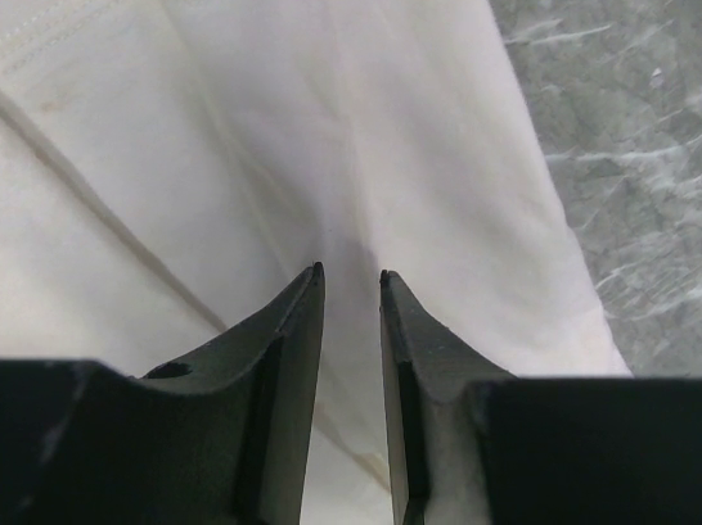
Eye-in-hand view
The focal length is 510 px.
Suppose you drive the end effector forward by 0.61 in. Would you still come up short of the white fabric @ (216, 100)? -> yes
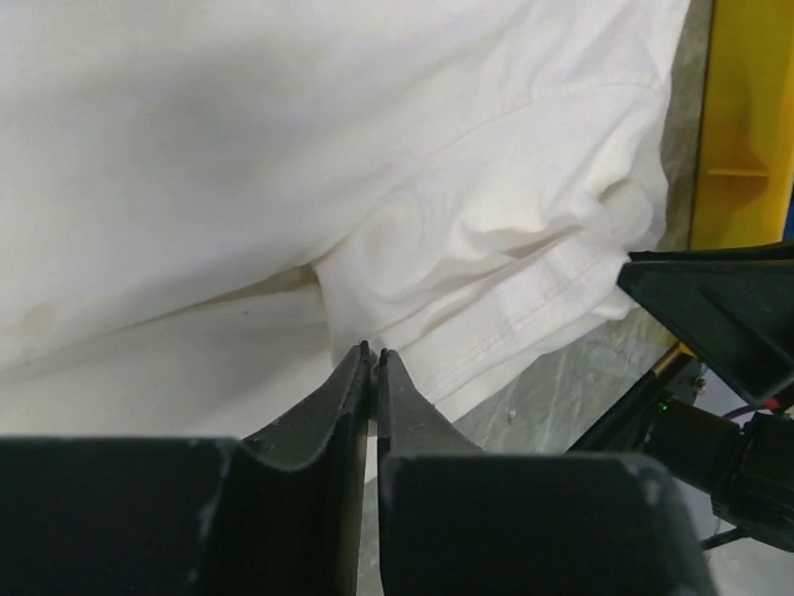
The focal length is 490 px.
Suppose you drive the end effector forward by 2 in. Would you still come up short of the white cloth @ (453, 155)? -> yes
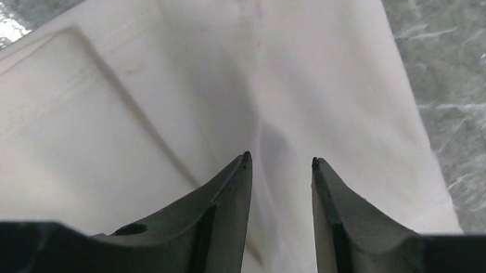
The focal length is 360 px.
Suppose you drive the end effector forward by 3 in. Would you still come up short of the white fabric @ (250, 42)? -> no
